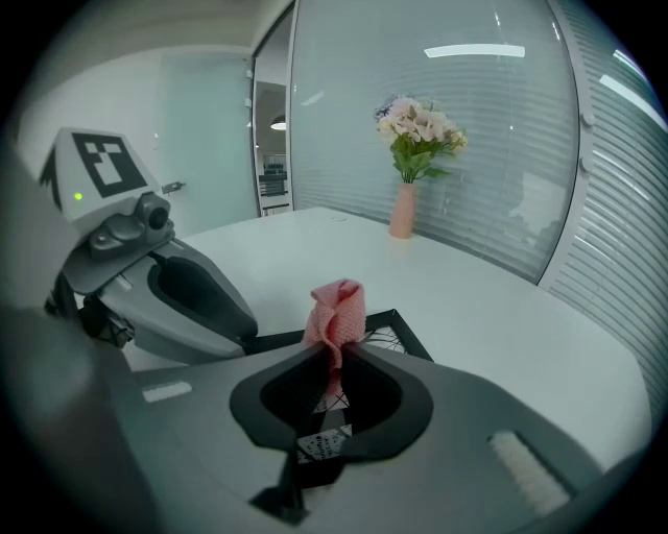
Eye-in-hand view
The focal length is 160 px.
The camera sees the bunched pink cloth at pixel (336, 310) at a depth of 4.4 inches.
The straight-line distance between the spot at pixel (235, 270) and the bunched pink cloth at pixel (336, 310) is 8.1 inches.
The spot at pixel (235, 270) lies at roughly 9.1 inches from the camera.
The spot at pixel (430, 263) and the spot at pixel (416, 343) are 7.6 inches apart.
The distance between the lens and the spot at pixel (216, 192) is 49.4 inches.
The photo places the spot at pixel (430, 263) at a depth of 10.6 inches.
The vector from the spot at pixel (362, 326) to the spot at pixel (216, 192) has a length of 71.7 inches.
